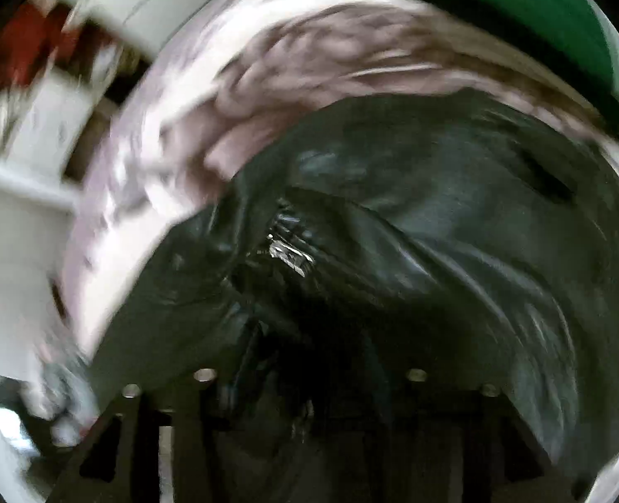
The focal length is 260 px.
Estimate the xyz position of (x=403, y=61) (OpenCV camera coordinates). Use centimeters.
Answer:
(9.4, -19.1, 19.2)

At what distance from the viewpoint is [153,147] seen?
0.327 metres

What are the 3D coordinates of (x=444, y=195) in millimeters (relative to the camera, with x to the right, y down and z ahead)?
(84, -36, 141)

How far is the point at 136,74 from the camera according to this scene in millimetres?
876

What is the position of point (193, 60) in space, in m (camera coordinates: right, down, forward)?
(-0.232, -0.388, 0.370)

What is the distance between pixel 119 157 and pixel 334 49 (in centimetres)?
45.4

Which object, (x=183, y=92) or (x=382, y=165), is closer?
(x=382, y=165)

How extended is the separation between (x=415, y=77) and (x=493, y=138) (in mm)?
97

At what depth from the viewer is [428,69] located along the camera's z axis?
0.181 metres

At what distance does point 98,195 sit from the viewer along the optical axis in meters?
0.410

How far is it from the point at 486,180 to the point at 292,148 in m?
0.142

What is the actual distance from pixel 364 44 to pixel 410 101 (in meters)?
0.119

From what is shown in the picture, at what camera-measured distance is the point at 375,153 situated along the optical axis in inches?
6.39

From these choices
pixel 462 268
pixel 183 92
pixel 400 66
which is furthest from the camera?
pixel 183 92

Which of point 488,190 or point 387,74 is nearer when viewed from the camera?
point 488,190

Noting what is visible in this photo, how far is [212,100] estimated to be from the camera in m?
0.284

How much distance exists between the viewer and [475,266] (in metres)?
0.130

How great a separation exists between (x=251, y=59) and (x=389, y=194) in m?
0.292

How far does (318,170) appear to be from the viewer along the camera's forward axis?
177mm

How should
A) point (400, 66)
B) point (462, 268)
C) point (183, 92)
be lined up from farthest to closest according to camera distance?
point (183, 92), point (400, 66), point (462, 268)

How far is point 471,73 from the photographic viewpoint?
16.5 centimetres

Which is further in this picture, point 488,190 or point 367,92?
point 367,92

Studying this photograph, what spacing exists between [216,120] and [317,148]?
0.171 metres
